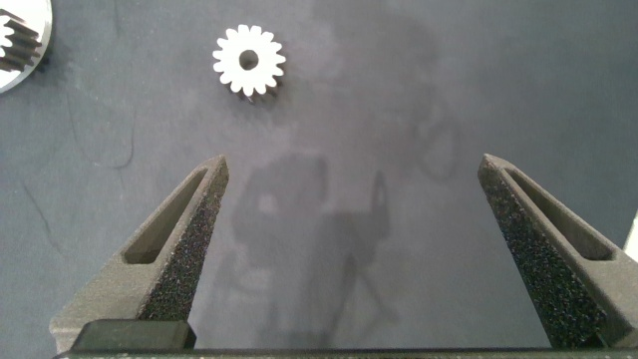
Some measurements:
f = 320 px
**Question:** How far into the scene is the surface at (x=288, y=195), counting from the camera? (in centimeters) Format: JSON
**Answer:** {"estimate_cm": 27}

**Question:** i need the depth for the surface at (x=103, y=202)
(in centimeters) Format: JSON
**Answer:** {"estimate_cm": 26}

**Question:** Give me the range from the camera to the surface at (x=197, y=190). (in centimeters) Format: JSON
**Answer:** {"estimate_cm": 10}

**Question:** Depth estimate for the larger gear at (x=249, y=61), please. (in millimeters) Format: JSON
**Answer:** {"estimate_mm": 249}

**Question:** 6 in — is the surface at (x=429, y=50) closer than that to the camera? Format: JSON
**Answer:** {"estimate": false}

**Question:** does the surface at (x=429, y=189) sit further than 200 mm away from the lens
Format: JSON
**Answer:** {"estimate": true}

